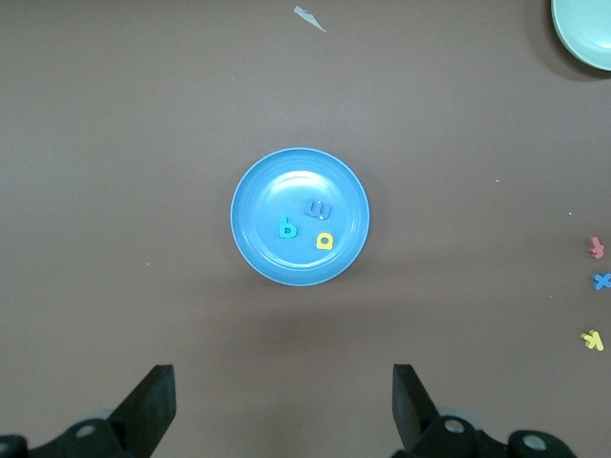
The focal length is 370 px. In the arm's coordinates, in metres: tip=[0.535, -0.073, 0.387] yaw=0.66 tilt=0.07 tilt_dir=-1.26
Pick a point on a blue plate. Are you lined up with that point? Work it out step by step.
Blue plate: at (277, 192)
Spot straight below the gripper: (307, 235)
Gap right in the image: about -0.043 m
Gap up in the image: about 0.064 m
Image right, in the arm's axes = (cos(yaw), sin(yaw)) = (cos(0.66), sin(0.66)) = (0.790, 0.613)
Image up, in the arm's axes = (-sin(yaw), cos(yaw)) = (-0.613, 0.790)
Move = gap right * image right + gap up * image up = -0.043 * (0.790, 0.613) + 0.064 * (-0.613, 0.790) = (-0.073, 0.024) m
Goal = tip + move = (0.535, -0.073) + (-0.073, 0.024) = (0.462, -0.049) m
Distance to move = sqrt((-0.073)^2 + 0.024^2) = 0.077 m
Lined up (within 0.02 m)? 0.077 >= 0.02, so no
